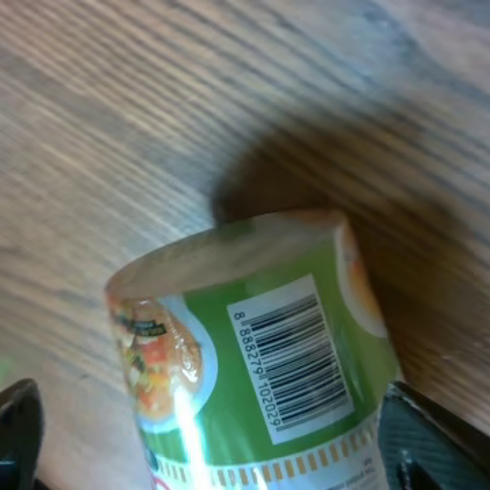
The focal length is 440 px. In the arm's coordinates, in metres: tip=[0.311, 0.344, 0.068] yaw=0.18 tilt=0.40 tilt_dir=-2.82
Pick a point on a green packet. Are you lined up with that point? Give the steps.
Green packet: at (259, 360)
Where the gripper would land: (217, 386)
Offset right in the image ≈ 0.008 m
Offset up in the image ≈ 0.007 m
Image right, in the arm's axes = (cos(yaw), sin(yaw)) = (cos(0.18), sin(0.18)) = (0.984, 0.179)
Image up, in the arm's axes = (-sin(yaw), cos(yaw)) = (-0.179, 0.984)
Move = offset right × image right + offset up × image up = 0.008 × (0.984, 0.179) + 0.007 × (-0.179, 0.984) = (0.007, 0.008) m
Goal = tip + move = (0.311, 0.344) + (0.007, 0.008) = (0.318, 0.352) m
Length of the move = √(0.007² + 0.008²) = 0.011 m
Lined up (within 0.02 m)? 0.011 < 0.02, so yes
